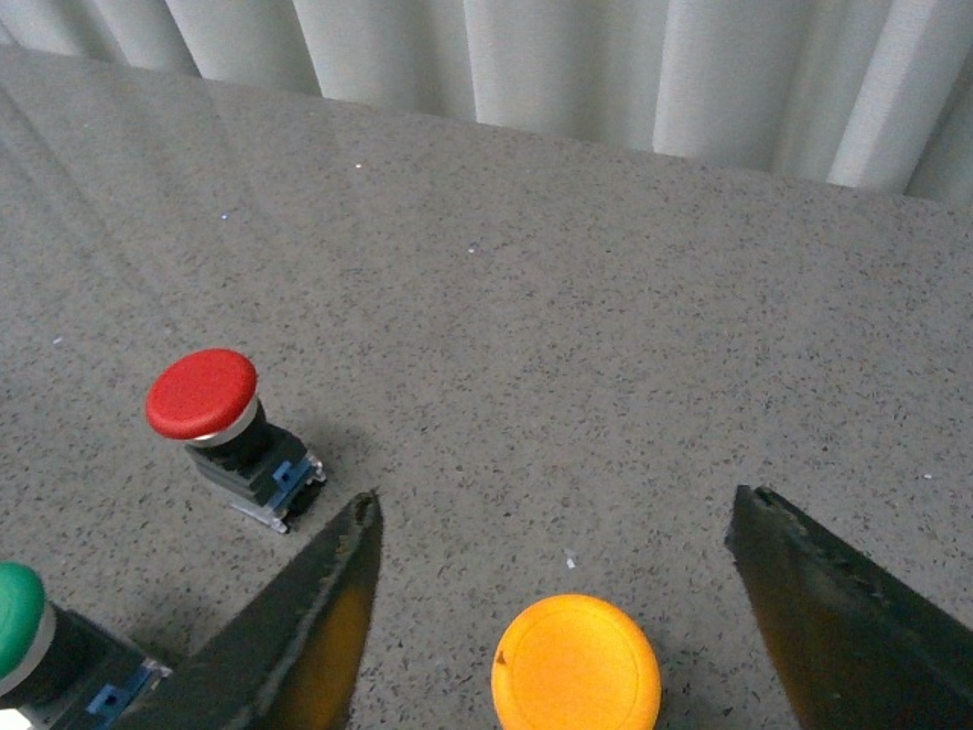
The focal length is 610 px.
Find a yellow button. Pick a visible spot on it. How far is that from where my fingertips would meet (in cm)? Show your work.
Where the fingertips would meet: pixel (534, 508), depth ≈ 10.0 cm
Yellow button: pixel (575, 665), depth ≈ 14.0 cm
Ahead = object depth − fingertip depth = 14.0 − 10.0 = 4.0 cm
Right of the fingertips ≈ 1.3 cm
Down from the fingertips ≈ 4.6 cm
Total distance = √(ahead² + right² + down²) = √(4.0² + 1.3² + 4.6²) = 6.2 cm
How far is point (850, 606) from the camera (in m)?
0.071
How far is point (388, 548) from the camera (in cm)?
24.7
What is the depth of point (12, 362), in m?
0.340
